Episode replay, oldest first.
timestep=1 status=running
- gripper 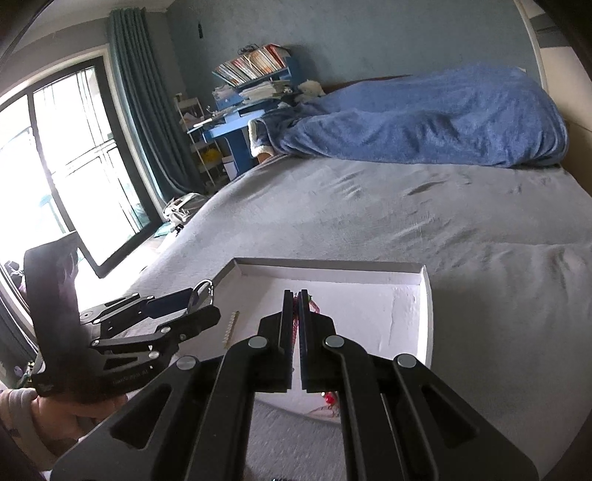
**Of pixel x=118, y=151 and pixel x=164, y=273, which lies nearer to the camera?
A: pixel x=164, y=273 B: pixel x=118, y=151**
A

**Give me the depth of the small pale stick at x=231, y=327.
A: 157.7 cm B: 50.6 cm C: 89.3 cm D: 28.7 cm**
D

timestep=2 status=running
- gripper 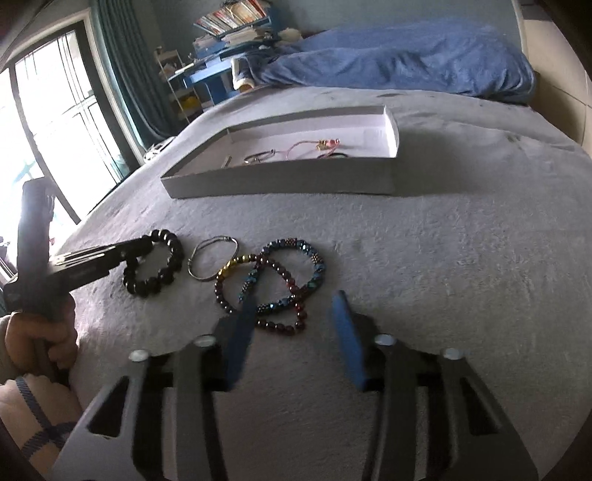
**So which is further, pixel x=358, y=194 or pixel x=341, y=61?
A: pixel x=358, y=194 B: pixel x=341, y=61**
B

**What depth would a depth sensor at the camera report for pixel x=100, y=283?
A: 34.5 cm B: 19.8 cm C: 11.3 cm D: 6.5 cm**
B

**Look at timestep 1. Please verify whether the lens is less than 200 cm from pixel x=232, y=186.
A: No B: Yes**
B

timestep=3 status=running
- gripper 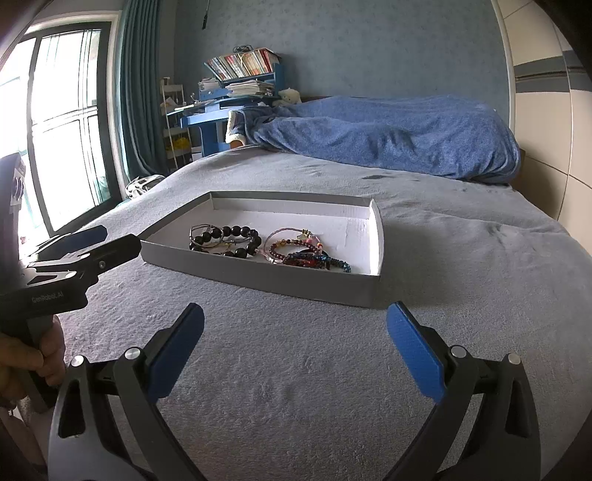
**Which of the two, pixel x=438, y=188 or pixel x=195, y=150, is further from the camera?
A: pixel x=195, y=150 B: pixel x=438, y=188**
A

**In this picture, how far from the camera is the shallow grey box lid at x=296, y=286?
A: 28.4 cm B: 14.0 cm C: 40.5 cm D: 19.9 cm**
D

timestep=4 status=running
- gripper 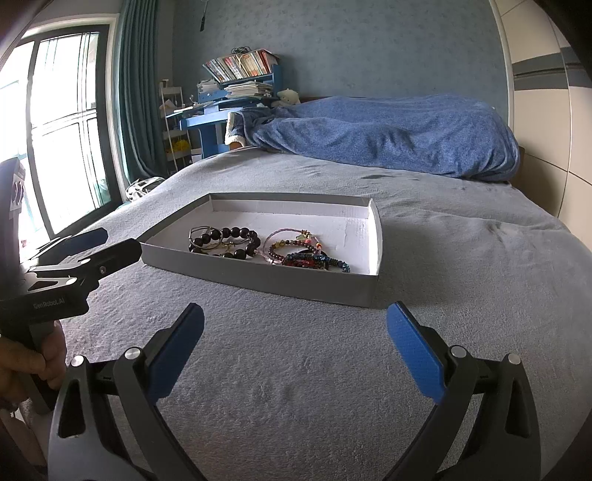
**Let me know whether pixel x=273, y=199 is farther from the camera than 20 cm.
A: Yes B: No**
A

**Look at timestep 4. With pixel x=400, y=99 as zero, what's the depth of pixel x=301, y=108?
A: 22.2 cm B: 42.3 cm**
A

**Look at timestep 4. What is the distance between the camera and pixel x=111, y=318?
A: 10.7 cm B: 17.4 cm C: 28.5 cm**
B

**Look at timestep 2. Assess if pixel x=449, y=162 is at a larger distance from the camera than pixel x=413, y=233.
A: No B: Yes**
B

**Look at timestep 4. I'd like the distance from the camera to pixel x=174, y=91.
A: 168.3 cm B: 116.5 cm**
A

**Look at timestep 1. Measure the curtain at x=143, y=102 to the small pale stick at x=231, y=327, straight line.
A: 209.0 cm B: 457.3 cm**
A

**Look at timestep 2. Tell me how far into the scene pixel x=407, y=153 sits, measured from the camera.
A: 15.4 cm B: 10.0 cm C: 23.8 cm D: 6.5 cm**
C

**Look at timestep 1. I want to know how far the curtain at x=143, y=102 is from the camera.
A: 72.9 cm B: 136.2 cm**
B

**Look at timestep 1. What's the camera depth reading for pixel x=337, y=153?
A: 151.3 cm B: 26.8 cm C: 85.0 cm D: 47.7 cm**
C

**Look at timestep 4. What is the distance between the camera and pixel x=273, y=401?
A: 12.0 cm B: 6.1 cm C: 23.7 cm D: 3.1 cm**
A

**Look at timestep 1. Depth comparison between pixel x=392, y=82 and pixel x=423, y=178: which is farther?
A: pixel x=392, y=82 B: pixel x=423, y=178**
A

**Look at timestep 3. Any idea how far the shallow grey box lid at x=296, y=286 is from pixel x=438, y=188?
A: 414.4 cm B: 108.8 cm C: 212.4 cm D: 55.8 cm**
D

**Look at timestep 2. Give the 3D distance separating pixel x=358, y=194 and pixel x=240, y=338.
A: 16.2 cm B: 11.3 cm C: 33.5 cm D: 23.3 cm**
A

